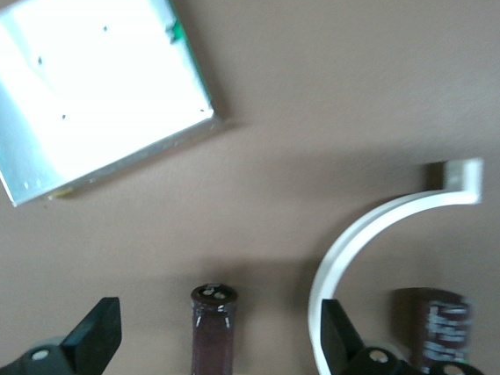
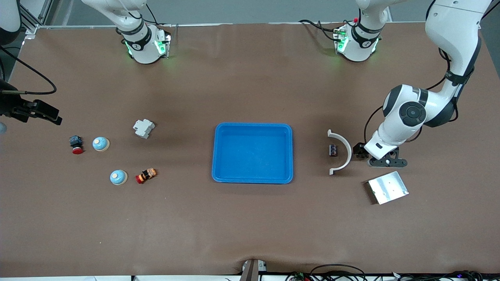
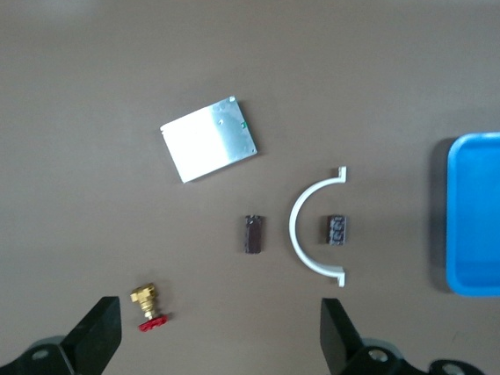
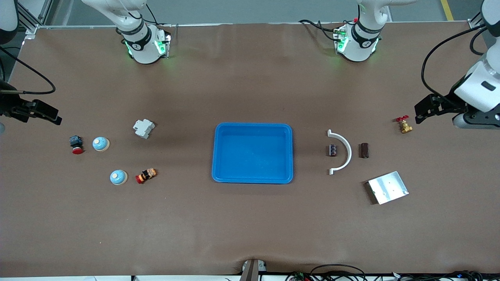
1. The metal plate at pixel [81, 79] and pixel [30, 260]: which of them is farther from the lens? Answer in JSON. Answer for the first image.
{"value": "pixel [30, 260]"}
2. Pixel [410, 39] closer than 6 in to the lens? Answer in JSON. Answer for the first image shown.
{"value": false}
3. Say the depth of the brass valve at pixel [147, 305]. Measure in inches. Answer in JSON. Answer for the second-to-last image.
{"value_in": 23.3}
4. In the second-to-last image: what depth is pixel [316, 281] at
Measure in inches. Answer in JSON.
{"value_in": 23.6}
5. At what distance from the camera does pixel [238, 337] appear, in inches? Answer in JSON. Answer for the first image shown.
{"value_in": 9.2}
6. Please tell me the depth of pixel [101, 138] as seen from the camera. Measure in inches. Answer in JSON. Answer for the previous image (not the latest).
{"value_in": 23.2}
